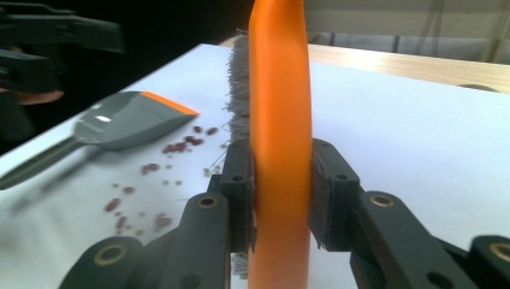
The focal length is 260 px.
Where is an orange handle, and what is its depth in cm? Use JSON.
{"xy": [280, 111], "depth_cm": 8.2}
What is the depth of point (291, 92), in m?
0.082
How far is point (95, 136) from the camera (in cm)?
39.8
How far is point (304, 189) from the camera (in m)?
0.087
